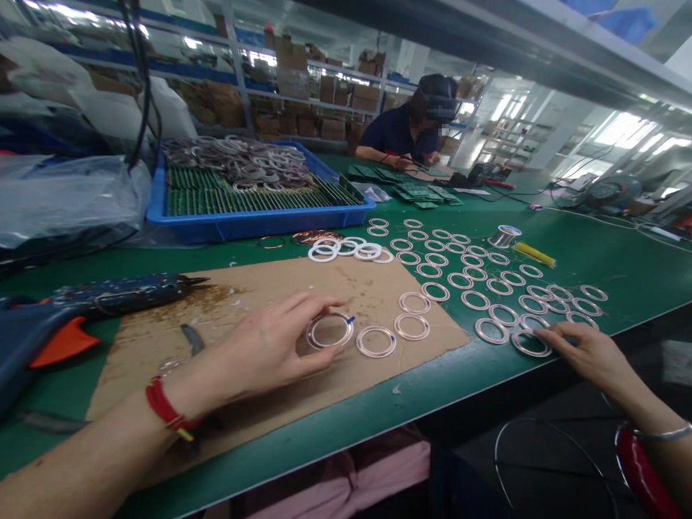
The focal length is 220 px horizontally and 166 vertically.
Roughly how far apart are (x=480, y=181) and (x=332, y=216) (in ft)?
2.894

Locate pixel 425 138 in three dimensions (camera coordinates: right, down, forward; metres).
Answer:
(0.432, -0.860, 1.141)

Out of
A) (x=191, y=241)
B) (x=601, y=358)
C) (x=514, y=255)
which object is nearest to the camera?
(x=601, y=358)

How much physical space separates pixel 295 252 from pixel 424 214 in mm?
411

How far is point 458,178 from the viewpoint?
88.9 centimetres

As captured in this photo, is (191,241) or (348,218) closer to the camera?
(191,241)

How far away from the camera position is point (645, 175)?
1024 mm

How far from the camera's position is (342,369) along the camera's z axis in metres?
0.257

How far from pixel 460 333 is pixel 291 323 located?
24.4cm

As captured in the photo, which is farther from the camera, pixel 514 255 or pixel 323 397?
pixel 514 255

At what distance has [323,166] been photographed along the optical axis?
0.671 meters

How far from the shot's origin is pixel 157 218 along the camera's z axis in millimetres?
385

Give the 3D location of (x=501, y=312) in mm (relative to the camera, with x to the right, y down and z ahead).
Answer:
(261, 117, 338)

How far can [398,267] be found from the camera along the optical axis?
415mm

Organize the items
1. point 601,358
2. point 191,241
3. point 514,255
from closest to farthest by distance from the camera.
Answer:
point 601,358, point 191,241, point 514,255

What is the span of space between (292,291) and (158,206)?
0.898 feet

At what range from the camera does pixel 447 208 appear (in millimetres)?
692

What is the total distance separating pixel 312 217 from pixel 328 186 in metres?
0.143

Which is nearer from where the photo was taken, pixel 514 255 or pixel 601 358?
pixel 601 358

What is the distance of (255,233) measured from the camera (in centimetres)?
45.7

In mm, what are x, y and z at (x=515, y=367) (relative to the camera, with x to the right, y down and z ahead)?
(225, 191, 266)

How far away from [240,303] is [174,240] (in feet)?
0.695

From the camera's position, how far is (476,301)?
1.164 ft
